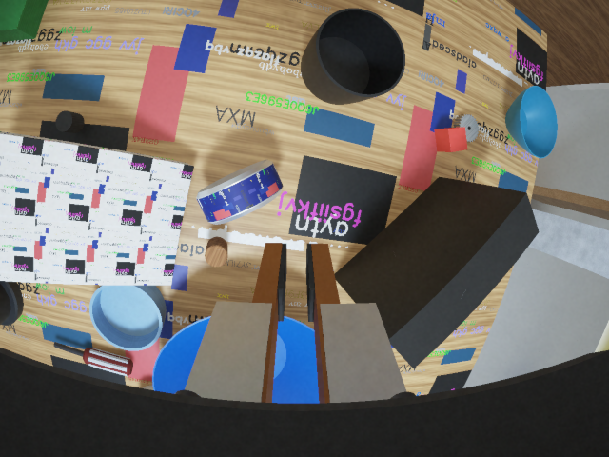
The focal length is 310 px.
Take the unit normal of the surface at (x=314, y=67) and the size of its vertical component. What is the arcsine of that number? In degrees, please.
1
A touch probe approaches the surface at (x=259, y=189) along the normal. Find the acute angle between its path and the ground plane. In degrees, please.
66
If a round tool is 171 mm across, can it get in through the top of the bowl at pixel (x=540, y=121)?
no
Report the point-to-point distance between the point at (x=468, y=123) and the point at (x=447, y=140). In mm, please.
61
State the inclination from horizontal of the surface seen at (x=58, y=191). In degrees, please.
29
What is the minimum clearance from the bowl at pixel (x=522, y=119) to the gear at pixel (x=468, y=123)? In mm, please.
61
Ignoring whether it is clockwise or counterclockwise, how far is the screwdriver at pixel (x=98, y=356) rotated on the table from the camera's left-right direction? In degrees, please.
17
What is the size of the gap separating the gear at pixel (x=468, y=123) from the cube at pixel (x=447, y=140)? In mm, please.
4
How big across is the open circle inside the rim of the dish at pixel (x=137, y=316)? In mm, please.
88
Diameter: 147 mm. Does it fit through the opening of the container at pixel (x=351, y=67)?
no
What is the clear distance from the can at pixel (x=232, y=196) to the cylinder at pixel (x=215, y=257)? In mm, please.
27
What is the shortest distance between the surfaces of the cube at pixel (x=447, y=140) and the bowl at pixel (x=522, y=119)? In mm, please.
98
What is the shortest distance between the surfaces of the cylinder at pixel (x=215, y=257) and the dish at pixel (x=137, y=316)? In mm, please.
82
